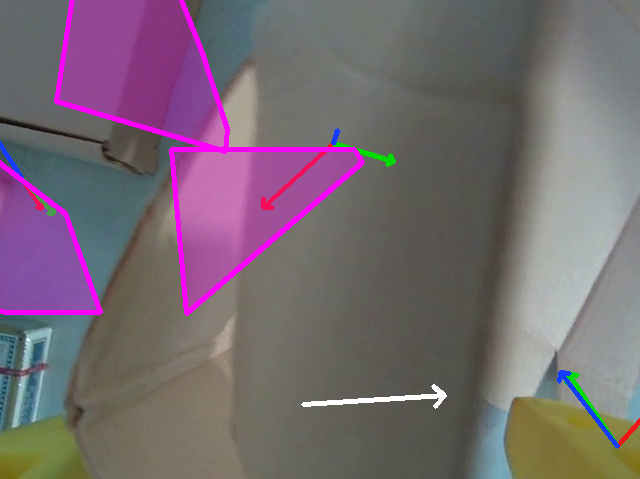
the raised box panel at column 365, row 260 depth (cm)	17.7
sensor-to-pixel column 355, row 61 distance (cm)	20.7
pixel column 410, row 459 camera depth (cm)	16.2
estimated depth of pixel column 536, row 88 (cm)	20.5
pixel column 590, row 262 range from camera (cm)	19.8
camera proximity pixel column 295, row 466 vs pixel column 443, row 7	pixel column 295, row 466
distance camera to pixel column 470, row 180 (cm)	20.0
